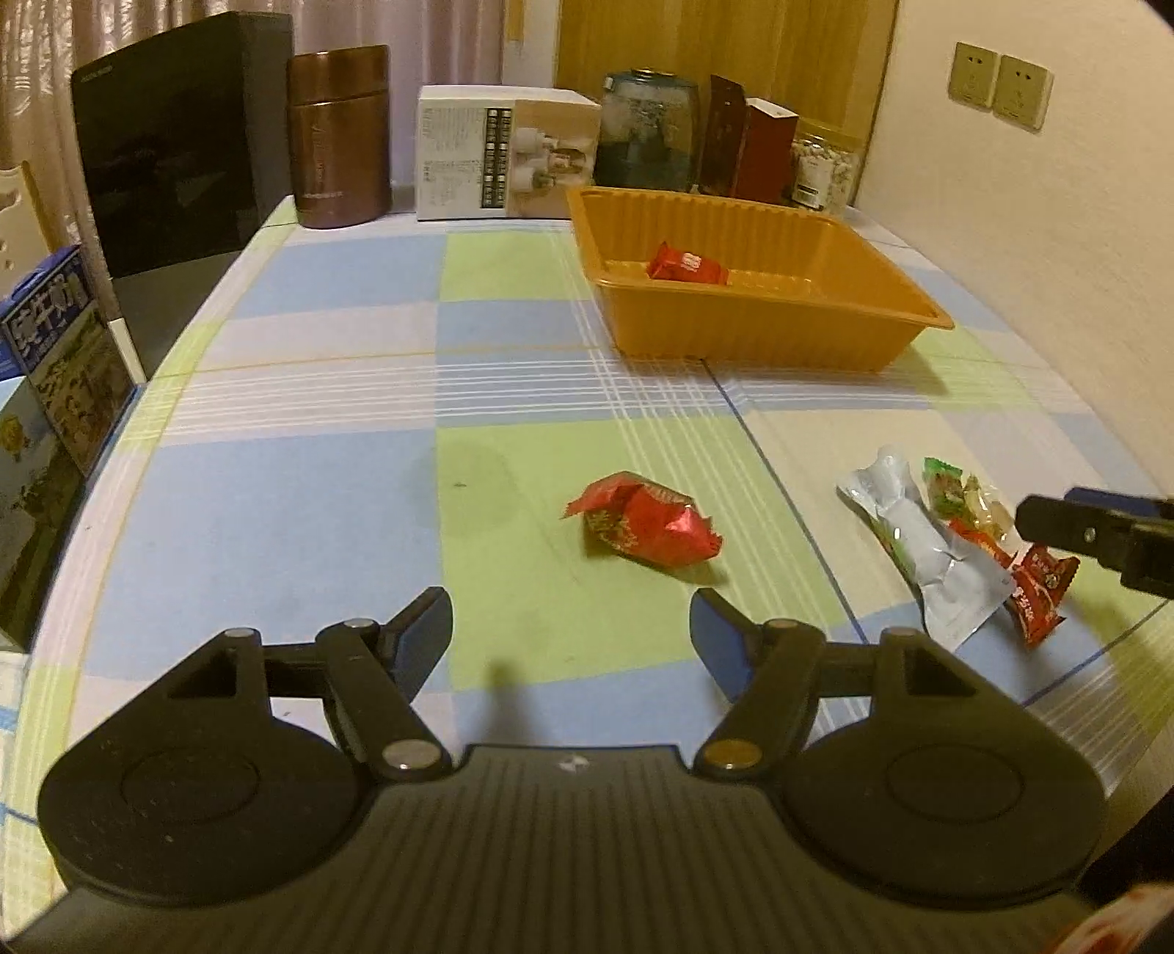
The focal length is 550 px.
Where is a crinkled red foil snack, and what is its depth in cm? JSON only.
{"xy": [641, 521], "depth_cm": 22.4}
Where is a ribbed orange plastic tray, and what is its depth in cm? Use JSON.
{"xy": [756, 323], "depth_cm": 33.0}
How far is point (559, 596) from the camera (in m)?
0.222
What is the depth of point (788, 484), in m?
0.283
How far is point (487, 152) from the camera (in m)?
0.477
